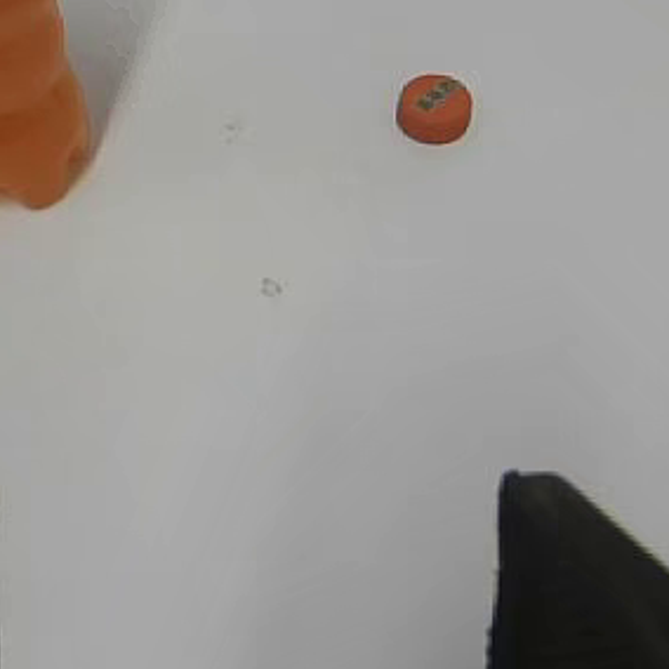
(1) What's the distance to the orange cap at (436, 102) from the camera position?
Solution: About 18.2in
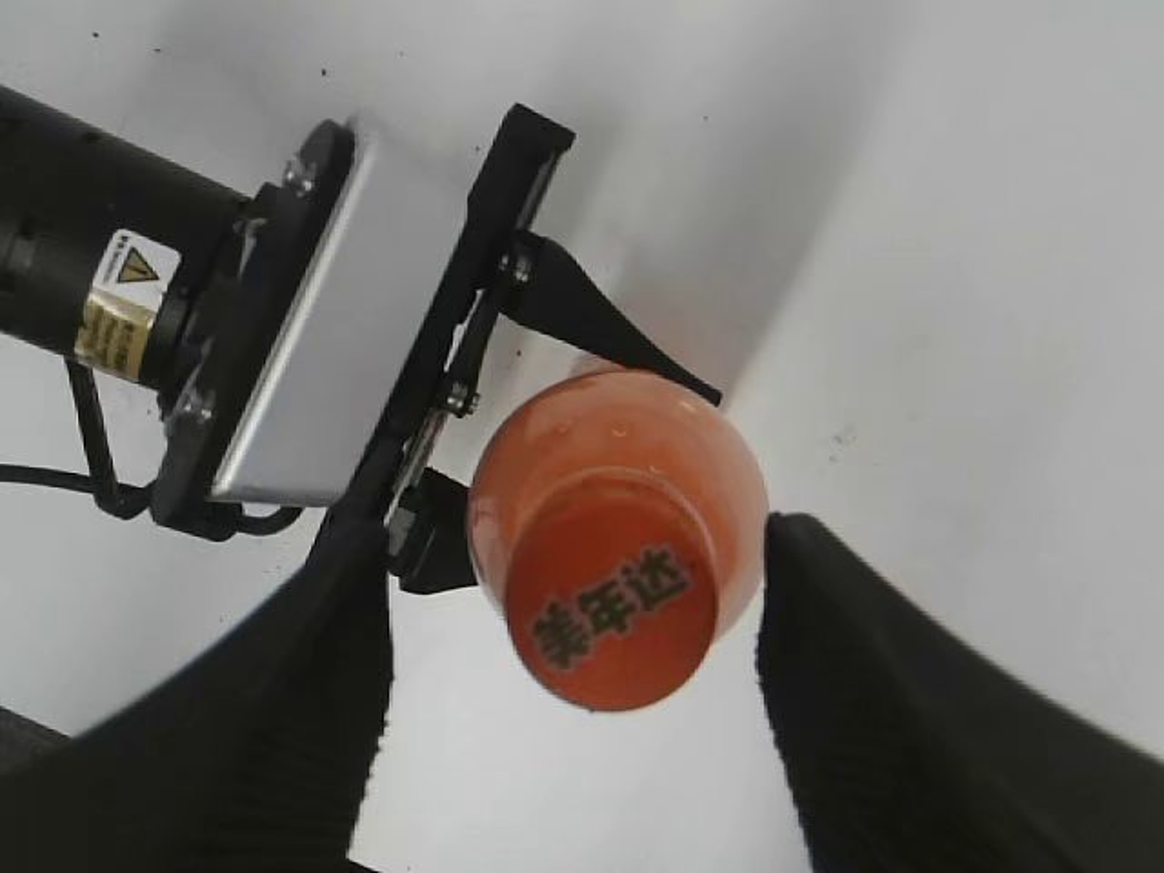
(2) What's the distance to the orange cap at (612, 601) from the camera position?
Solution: About 4.7in
